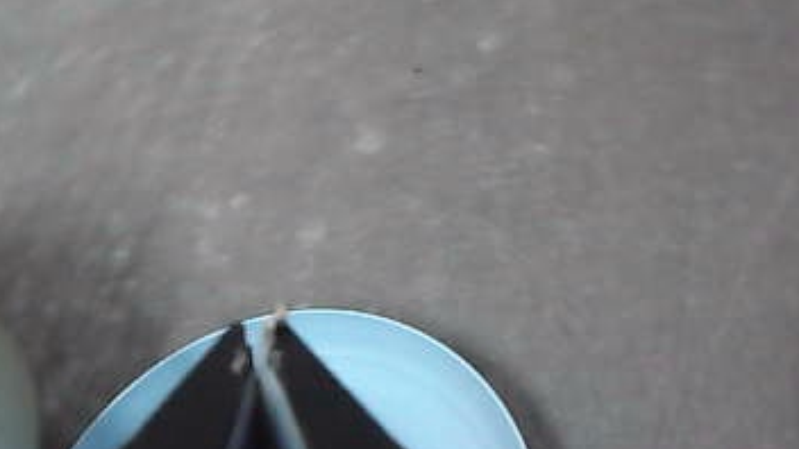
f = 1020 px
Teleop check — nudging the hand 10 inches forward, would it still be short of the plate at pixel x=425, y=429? Nope.
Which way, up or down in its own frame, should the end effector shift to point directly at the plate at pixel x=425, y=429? Down.
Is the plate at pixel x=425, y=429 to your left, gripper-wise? Nope.
